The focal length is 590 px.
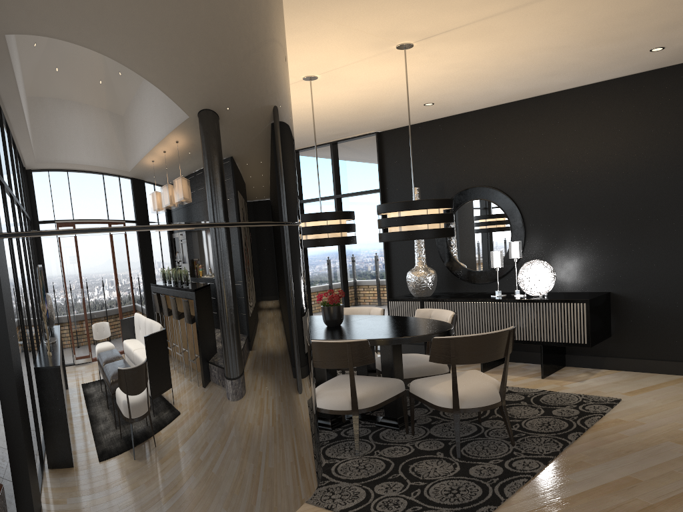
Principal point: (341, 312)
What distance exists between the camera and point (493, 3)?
11.1 feet

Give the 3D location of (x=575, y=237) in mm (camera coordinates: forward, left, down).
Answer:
(5819, -2310, -745)

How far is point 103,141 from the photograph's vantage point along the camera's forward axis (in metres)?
0.90

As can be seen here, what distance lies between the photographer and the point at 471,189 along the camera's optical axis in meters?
6.44

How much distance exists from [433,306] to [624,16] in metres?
3.23

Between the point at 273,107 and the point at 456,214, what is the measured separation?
5.67 metres

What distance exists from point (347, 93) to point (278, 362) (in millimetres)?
4493

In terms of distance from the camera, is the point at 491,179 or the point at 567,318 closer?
the point at 567,318

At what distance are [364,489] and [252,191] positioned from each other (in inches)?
103

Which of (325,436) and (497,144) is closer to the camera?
(325,436)

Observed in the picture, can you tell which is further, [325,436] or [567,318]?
[567,318]

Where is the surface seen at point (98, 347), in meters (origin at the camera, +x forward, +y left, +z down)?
(0.91, 0.38, 0.05)

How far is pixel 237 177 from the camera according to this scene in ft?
3.51

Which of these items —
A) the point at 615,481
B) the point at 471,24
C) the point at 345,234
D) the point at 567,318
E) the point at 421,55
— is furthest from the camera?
the point at 567,318

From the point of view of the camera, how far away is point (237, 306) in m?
1.07

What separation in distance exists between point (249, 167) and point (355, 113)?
207 inches

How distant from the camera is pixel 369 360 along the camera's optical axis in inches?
152

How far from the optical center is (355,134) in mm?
7206

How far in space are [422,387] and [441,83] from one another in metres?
2.72

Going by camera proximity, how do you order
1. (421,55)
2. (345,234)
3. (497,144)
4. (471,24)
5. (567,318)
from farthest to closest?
(497,144) > (567,318) > (345,234) > (421,55) > (471,24)

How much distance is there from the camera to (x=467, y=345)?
3674mm

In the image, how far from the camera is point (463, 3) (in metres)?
3.35

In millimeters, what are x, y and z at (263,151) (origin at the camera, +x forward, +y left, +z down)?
(1134, 150, -310)
